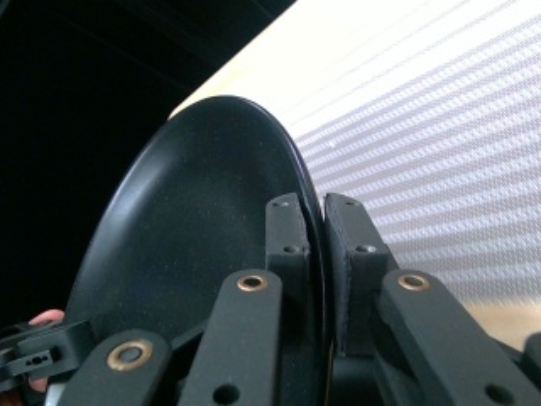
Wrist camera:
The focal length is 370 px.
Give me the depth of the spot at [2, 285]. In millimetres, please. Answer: 1100 mm
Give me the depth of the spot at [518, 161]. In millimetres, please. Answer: 175 mm
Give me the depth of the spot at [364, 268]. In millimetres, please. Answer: 72 mm
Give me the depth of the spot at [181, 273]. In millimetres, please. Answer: 190 mm
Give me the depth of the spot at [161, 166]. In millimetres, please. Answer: 212 mm
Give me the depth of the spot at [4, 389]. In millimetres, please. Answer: 191 mm
